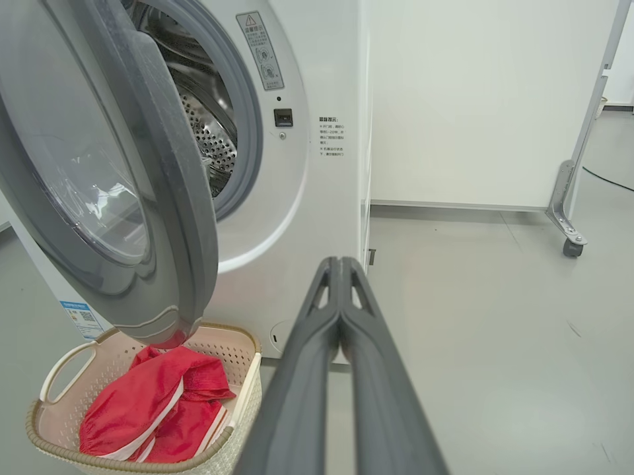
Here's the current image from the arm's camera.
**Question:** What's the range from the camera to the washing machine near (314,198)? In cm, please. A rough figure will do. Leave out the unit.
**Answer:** 42

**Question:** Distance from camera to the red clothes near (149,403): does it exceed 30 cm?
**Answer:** yes

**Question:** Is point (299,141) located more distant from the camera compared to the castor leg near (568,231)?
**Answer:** no

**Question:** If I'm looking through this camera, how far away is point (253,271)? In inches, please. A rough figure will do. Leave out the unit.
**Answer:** 19

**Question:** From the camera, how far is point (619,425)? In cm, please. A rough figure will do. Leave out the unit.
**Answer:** 45

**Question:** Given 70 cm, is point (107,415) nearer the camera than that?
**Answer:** yes

